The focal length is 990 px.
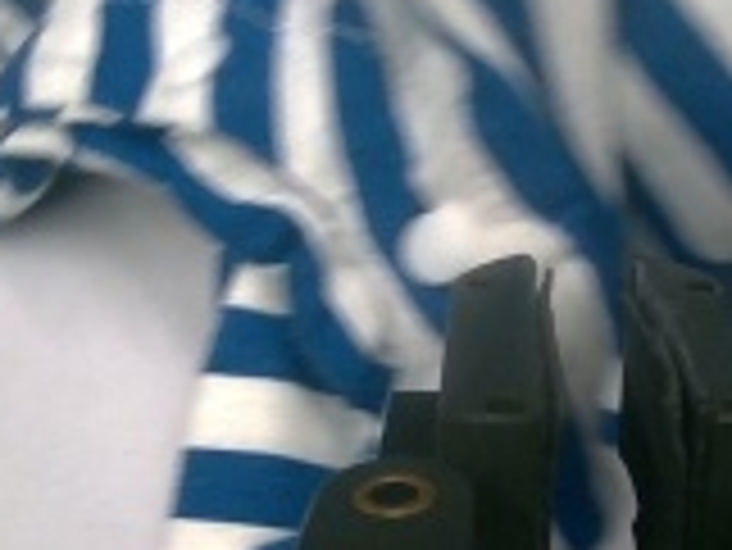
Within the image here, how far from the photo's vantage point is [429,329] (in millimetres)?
110

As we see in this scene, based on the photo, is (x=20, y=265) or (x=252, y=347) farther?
(x=20, y=265)

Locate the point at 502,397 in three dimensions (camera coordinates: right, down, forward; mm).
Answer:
(11, 10, 76)

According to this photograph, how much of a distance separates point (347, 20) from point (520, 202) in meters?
0.03

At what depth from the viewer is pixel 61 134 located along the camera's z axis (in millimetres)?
134

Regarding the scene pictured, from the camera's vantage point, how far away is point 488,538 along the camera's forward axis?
0.240 ft

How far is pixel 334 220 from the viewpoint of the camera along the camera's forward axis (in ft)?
0.38

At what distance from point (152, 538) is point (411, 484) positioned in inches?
3.19

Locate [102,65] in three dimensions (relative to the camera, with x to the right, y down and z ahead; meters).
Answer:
(-0.032, -0.026, 0.130)

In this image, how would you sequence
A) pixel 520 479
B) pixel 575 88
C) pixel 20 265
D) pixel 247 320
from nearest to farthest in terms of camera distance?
1. pixel 520 479
2. pixel 575 88
3. pixel 247 320
4. pixel 20 265

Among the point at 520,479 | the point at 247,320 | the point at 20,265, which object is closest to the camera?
the point at 520,479

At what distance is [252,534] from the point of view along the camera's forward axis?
11.1 centimetres

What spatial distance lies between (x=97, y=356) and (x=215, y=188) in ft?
0.16

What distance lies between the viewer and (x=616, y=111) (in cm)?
10.3

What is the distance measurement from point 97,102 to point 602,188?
0.06 meters

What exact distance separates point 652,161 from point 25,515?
0.10m

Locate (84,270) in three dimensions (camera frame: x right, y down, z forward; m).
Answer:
(-0.044, -0.001, 0.165)

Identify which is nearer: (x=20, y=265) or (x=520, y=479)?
(x=520, y=479)

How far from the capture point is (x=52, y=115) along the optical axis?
0.13 meters

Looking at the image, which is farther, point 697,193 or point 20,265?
point 20,265

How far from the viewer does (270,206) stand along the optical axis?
0.12 metres

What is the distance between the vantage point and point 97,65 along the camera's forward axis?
130 millimetres
